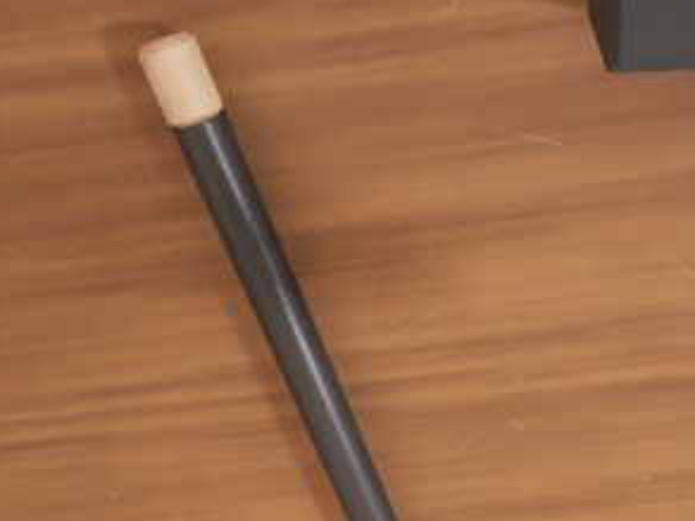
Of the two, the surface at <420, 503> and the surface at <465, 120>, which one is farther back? surface at <420, 503>
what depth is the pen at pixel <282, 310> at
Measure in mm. 169
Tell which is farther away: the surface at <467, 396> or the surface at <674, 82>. surface at <467, 396>
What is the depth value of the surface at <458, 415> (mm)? 181
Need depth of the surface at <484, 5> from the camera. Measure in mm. 153
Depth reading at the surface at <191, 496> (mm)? 198
